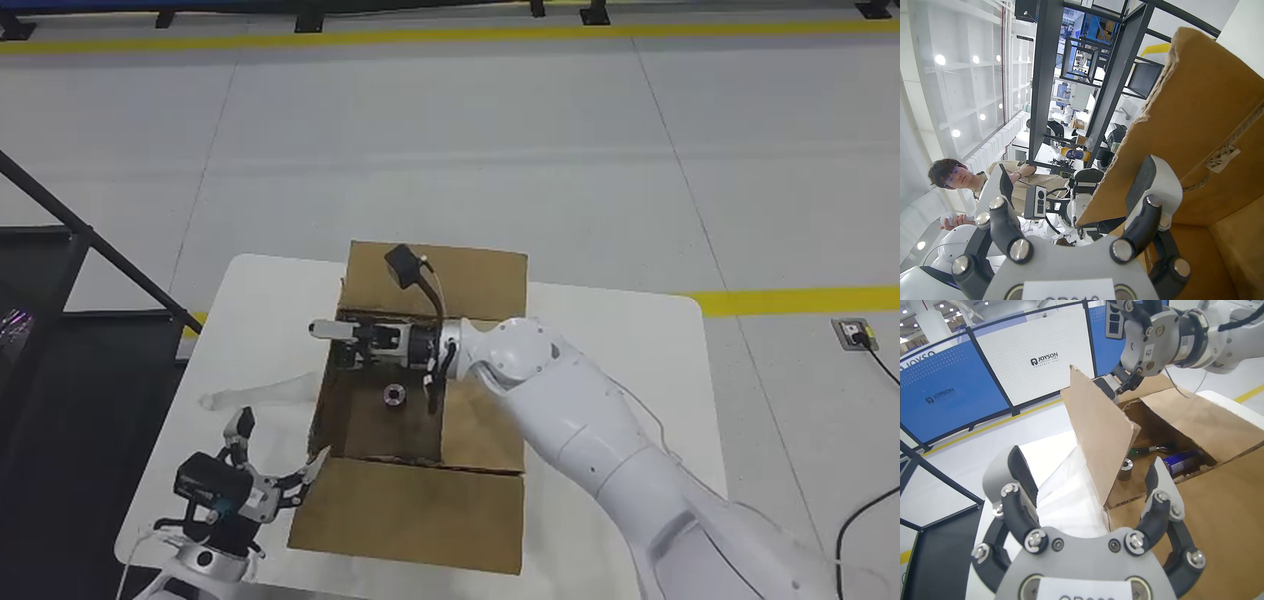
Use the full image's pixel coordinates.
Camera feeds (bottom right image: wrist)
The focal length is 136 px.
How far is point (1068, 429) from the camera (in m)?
1.632
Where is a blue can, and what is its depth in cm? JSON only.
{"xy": [1179, 463], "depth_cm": 31.6}
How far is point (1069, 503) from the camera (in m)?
0.351
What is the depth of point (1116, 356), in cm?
228.8
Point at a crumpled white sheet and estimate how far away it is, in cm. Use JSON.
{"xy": [1067, 493], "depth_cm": 37.3}
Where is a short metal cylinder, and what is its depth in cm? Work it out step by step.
Position in the image: (1126, 470)
Edges: (1122, 481), (1131, 460)
Apparent span = √((1131 - 1122)² + (481 - 460)²) = 23 px
Actual span ≈ 5.9 cm
Depth = focal length × actual span / apparent span = 136 × 5.9 / 23 = 34.9 cm
